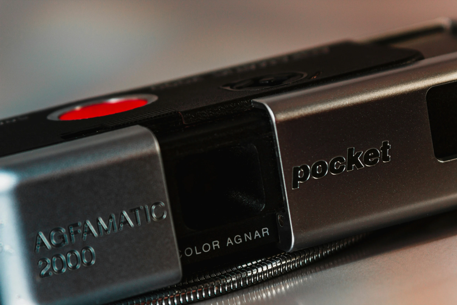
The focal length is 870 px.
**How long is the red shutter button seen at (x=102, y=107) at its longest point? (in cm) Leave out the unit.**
1.9

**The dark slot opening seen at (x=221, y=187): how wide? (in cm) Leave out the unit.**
1.2

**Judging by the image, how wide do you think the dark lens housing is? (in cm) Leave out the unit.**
2.1

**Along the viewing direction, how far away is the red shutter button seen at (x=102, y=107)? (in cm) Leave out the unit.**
15.4

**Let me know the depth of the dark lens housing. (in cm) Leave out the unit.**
12.4

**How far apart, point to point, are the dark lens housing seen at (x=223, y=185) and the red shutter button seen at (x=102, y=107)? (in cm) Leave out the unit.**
3.9

